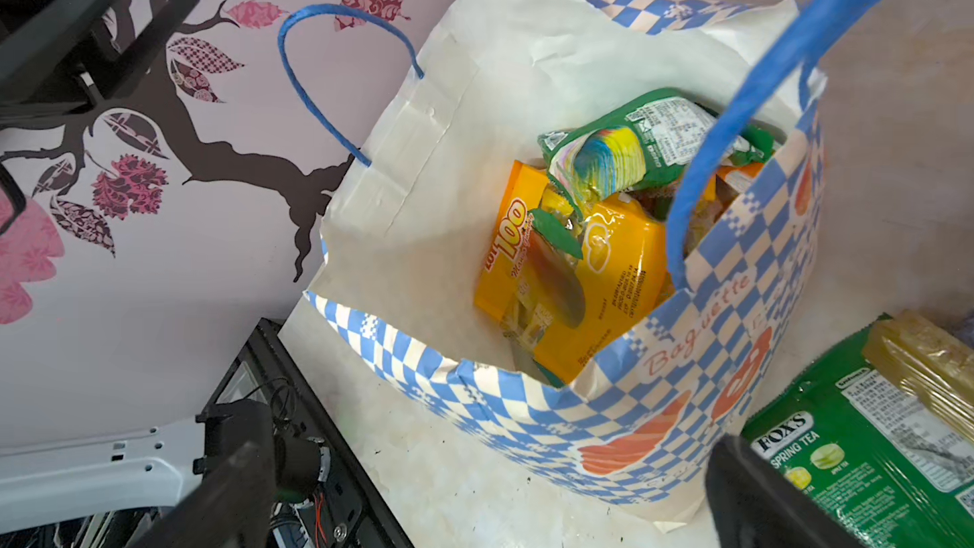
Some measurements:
Suppose you drive the end effector forward by 0.2m. Would you still come up short of the green packet at (853, 440)?
no

How far across, left or right, is the green packet at (853, 440) from the jaws? No need to be exact.
right: 0.22m

